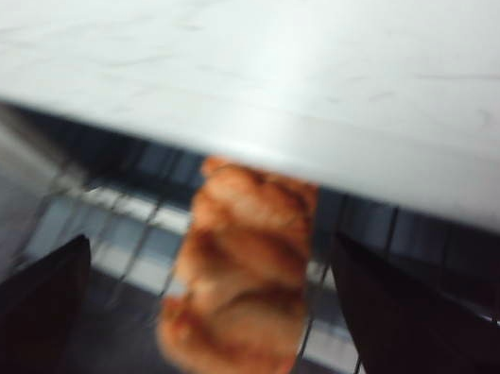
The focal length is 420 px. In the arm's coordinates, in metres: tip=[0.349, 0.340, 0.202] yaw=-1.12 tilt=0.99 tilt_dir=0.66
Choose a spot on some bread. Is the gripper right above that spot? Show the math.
Bread: at (244, 264)
Where the gripper would land: (246, 288)
Offset right in the image: about 0.000 m
Offset up in the image: about 0.009 m
Image right, in the arm's axes = (cos(yaw), sin(yaw)) = (cos(-1.12), sin(-1.12)) = (0.436, -0.900)
Image up, in the arm's axes = (-sin(yaw), cos(yaw)) = (0.900, 0.436)
Move = offset right * image right + offset up * image up = 0.000 * (0.436, -0.900) + 0.009 * (0.900, 0.436) = (0.008, 0.004) m
Target = tip + move = (0.349, 0.340) + (0.008, 0.004) = (0.357, 0.344) m
Length of the move = sqrt(0.008^2 + 0.004^2) = 0.009 m
Lined up (within 0.02 m)? 0.009 < 0.02, so yes
